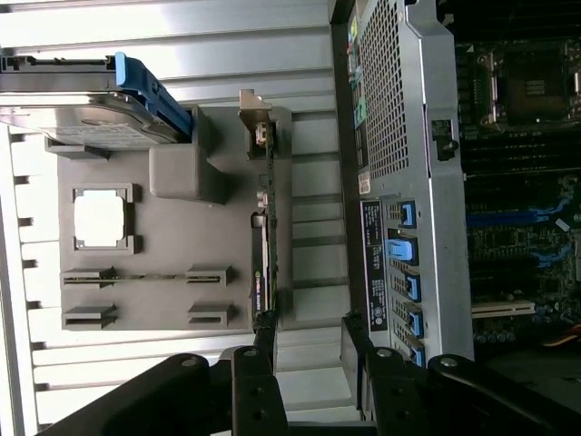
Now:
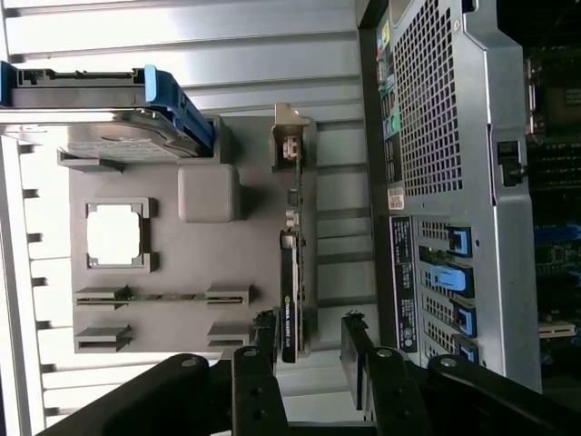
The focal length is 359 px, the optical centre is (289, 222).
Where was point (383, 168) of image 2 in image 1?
[354, 155]
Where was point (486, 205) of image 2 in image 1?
[424, 178]
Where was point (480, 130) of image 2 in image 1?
[419, 111]
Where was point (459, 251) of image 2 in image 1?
[406, 223]
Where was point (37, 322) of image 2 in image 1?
[28, 302]
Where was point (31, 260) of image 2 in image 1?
[22, 243]
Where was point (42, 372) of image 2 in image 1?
[32, 350]
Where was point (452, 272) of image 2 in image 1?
[401, 243]
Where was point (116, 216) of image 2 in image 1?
[102, 201]
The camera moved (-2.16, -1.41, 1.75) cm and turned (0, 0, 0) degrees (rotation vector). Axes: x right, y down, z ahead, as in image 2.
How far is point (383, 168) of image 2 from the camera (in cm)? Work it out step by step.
Match in image 1: (354, 155)
Lens distortion: small
Corrected for the turn = (354, 155) rotated by (0, 0, 0) degrees = (354, 155)
Disparity in x = 354 - 383 = -29 px
Pixels from centre = 354 - 289 = 65 px
Depth = (focal length * move right - pixels from centre * move ahead) / disparity = (359 * (-2.16) - 65 * 1.75) / (-29) = (-775.44 - 113.75) / (-29) = -889.19 / (-29) = 30.7 cm
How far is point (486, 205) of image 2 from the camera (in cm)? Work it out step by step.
Match in image 1: (424, 178)
Lens distortion: small
Corrected for the turn = (424, 178) rotated by (0, 0, 0) degrees = (424, 178)
Disparity in x = 424 - 486 = -62 px
Pixels from centre = 424 - 289 = 135 px
Depth = (focal length * move right - pixels from centre * move ahead) / disparity = (359 * (-2.16) - 135 * 1.75) / (-62) = (-775.44 - 236.25) / (-62) = -1011.69 / (-62) = 16.3 cm
